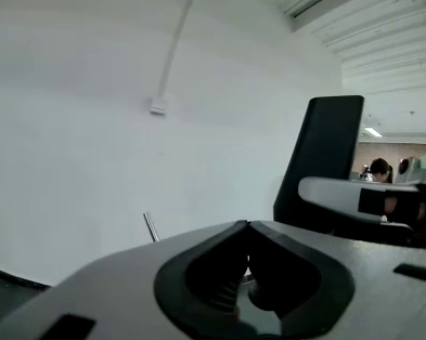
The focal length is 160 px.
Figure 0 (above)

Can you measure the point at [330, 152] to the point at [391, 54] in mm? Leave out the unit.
2546
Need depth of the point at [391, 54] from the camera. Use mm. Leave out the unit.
923
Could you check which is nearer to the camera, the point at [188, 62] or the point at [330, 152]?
point at [330, 152]
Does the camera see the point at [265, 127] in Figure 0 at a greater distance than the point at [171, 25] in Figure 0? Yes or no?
yes
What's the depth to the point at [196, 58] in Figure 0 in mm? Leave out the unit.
910
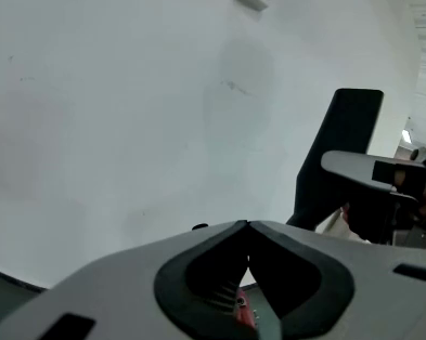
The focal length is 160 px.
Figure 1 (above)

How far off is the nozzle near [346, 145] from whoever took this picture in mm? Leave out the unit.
145
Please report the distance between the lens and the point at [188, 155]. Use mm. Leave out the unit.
446
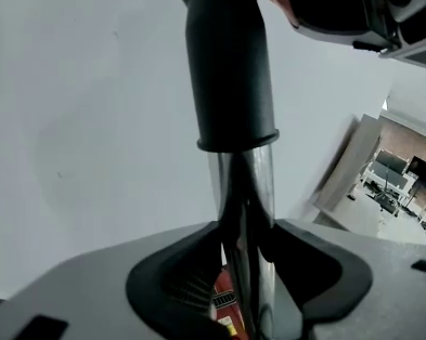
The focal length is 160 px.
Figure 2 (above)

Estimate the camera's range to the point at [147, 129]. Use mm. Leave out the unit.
282
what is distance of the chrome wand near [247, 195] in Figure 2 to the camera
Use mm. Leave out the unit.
96
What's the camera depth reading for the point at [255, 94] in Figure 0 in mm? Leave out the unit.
1099
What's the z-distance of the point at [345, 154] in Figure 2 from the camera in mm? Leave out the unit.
780
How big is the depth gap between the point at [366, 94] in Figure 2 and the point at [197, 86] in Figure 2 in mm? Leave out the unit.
526
